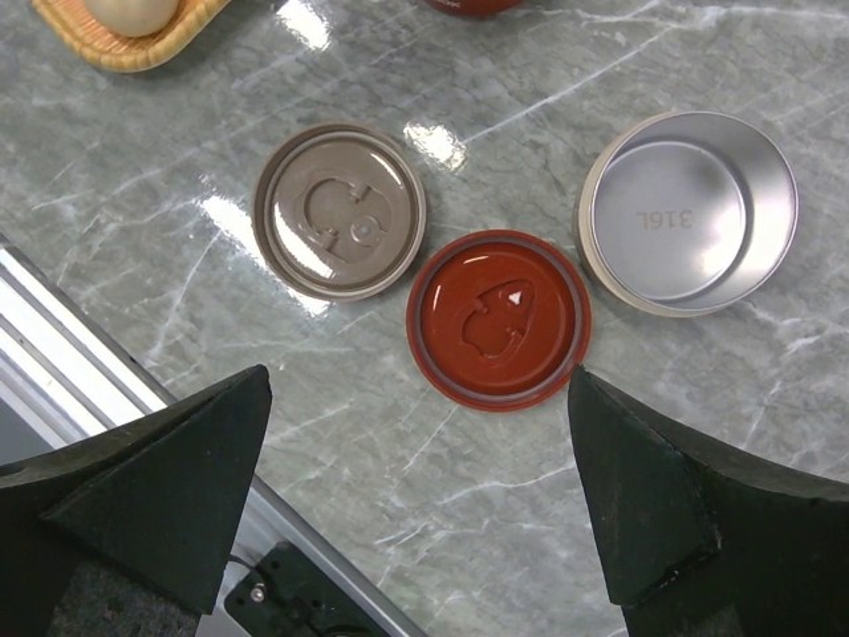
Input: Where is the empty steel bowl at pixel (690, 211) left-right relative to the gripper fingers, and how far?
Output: Estimate: 165 mm right.
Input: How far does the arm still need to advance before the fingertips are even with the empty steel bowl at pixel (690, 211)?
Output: 179 mm.
